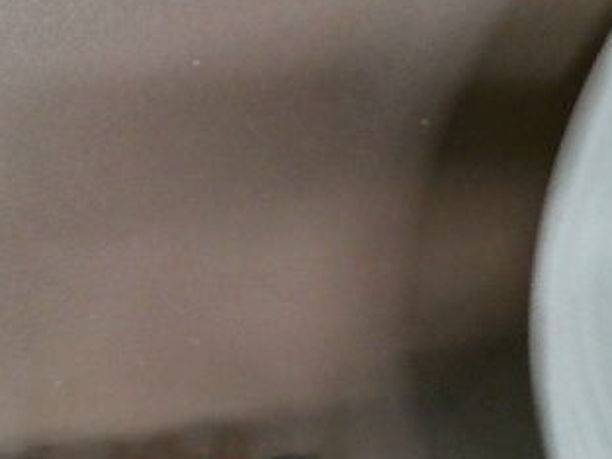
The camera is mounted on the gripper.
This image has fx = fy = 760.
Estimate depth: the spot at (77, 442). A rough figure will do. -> about 15 centimetres
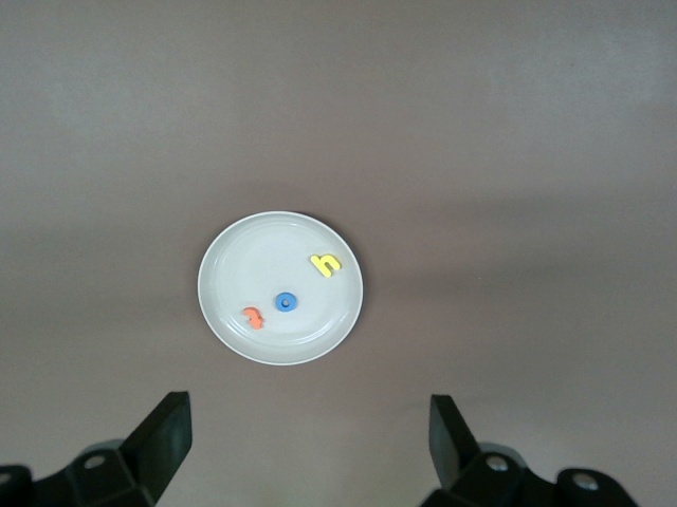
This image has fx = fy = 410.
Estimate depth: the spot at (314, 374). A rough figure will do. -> about 55 centimetres
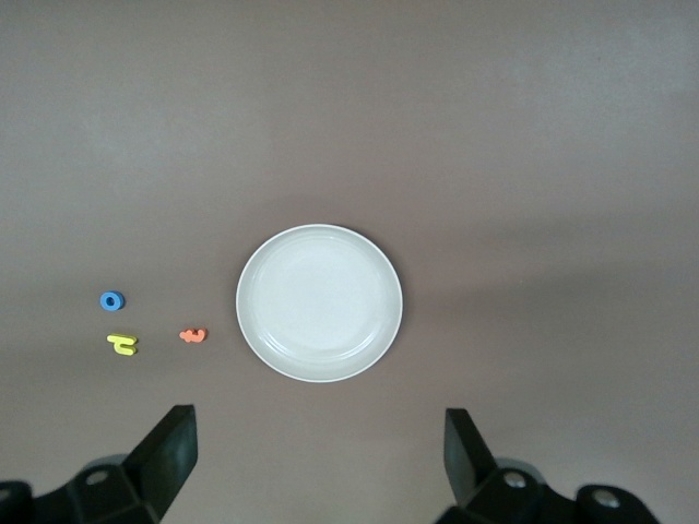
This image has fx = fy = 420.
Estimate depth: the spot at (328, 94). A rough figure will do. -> about 47 centimetres
